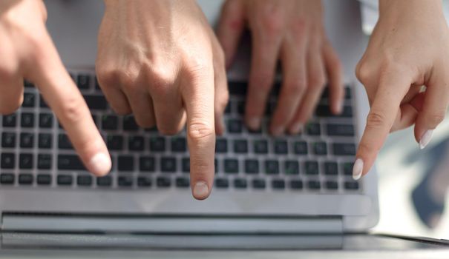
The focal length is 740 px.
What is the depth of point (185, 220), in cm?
64.7
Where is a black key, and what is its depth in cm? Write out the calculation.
Position in the image: (329, 114)
Endpoints: (316, 111), (352, 112)
Size in the image = √((352 - 316)² + (112 - 111)²) = 36 px
Actual size ≈ 3.3 cm
Depth = focal length × actual size / size in the image = 740 × 3.3 / 36 = 67.8 cm
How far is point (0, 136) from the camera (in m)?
0.630
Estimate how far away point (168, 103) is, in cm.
61.3
